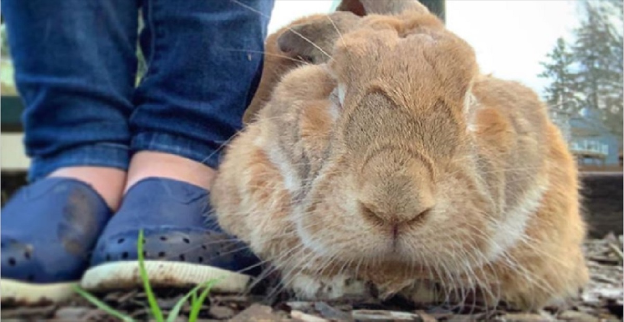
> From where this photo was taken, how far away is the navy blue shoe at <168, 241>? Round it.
80cm
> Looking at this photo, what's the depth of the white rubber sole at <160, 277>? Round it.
78cm
